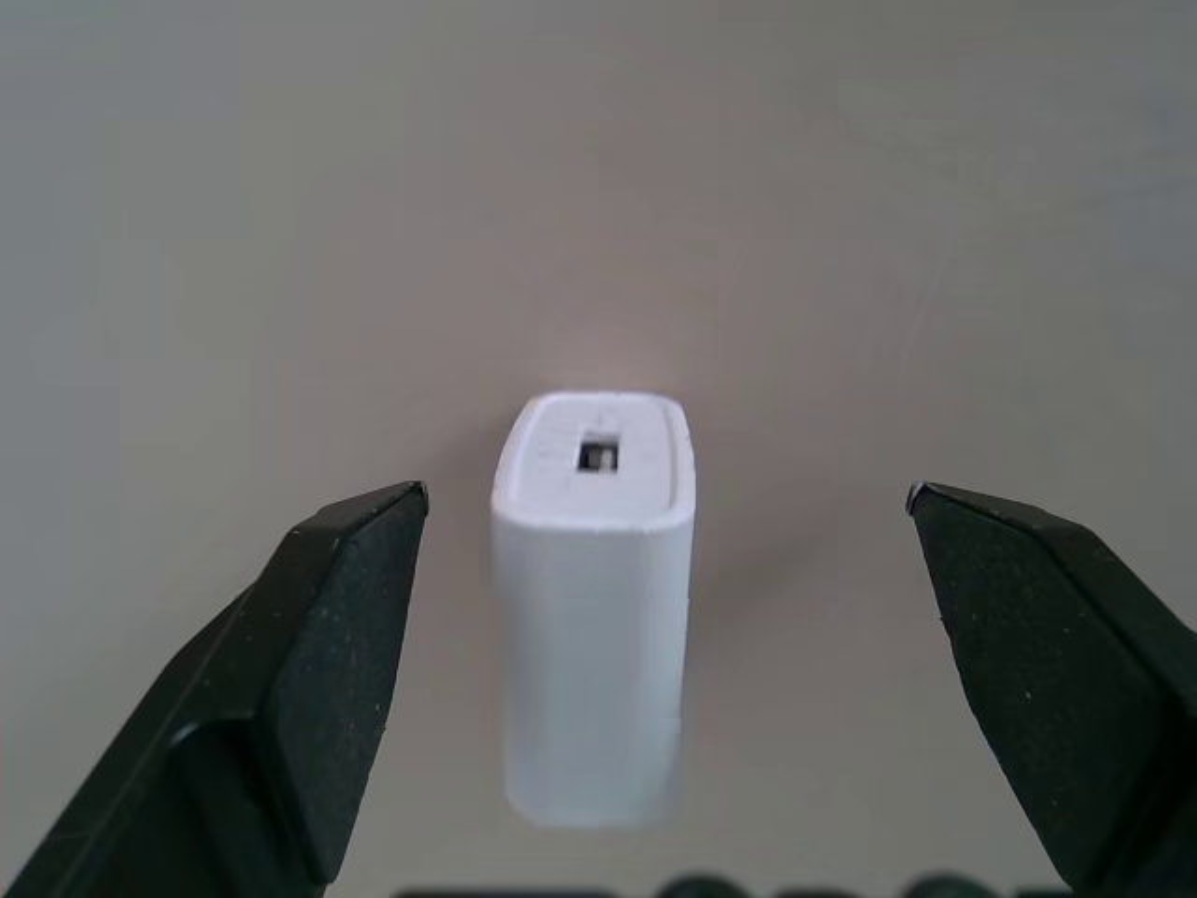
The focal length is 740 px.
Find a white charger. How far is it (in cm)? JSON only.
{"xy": [593, 620], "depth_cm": 8.9}
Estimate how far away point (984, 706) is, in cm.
8.4
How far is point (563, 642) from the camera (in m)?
0.091
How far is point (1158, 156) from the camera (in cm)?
10.4
